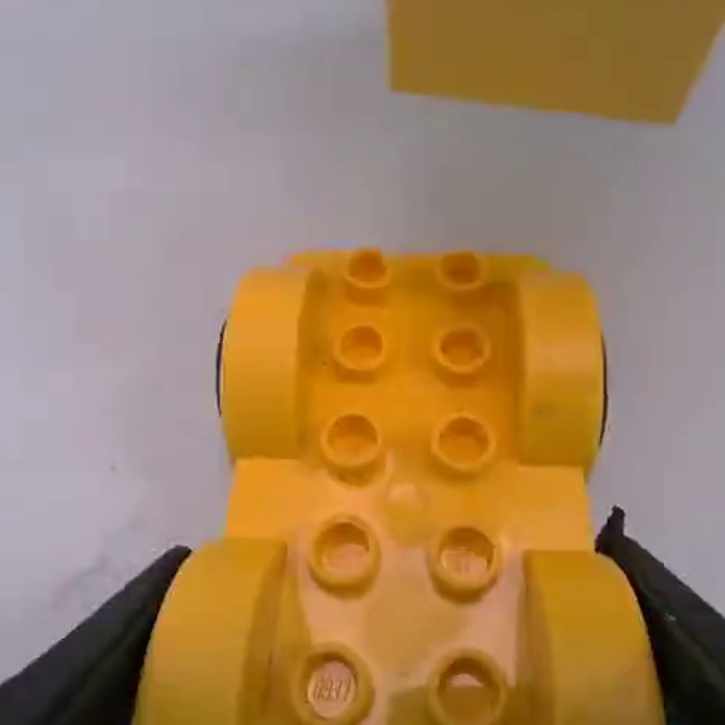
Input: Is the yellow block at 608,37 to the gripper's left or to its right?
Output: right
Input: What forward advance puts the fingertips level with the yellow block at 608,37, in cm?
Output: 0.9
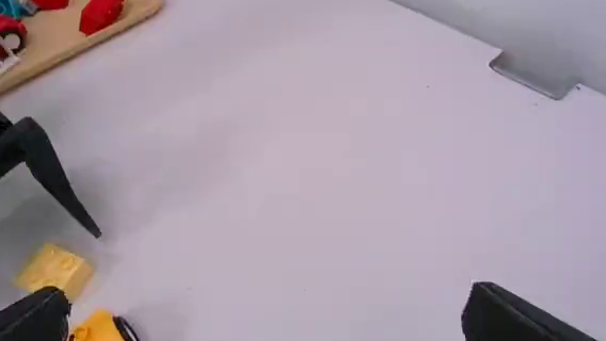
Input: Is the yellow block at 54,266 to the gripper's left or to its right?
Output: left
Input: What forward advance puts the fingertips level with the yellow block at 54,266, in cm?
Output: 14.2
